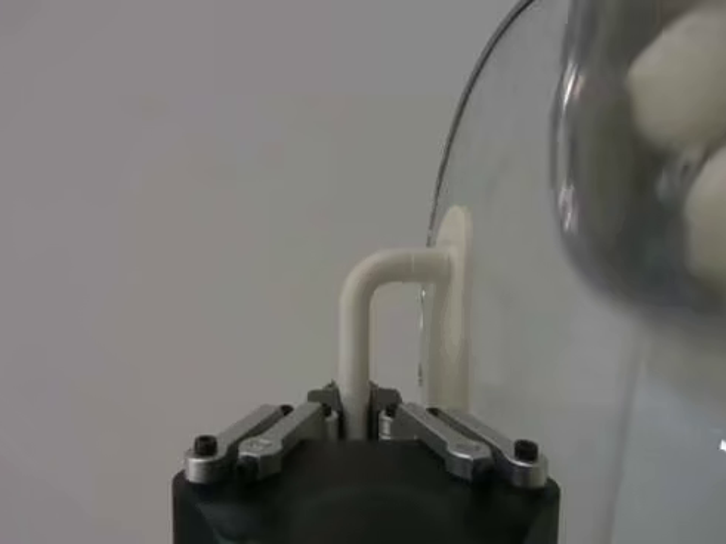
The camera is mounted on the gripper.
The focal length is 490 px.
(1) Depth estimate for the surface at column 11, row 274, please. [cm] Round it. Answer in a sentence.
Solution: In camera coordinates, the surface at column 11, row 274 has a depth of 53 cm.
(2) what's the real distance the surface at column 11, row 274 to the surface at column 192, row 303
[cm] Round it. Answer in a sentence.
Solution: Taking depth into account, the surface at column 11, row 274 and the surface at column 192, row 303 are 21 cm apart.
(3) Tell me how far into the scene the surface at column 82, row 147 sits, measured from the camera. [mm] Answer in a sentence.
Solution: The z-distance from the camera to the surface at column 82, row 147 is 529 mm.
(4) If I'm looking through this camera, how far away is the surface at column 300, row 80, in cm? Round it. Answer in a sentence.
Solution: From where the picture was taken, the surface at column 300, row 80 is about 54 cm away.
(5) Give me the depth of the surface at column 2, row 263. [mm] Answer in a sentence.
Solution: In camera coordinates, the surface at column 2, row 263 has a depth of 527 mm.
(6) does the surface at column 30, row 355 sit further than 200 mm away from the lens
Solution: yes
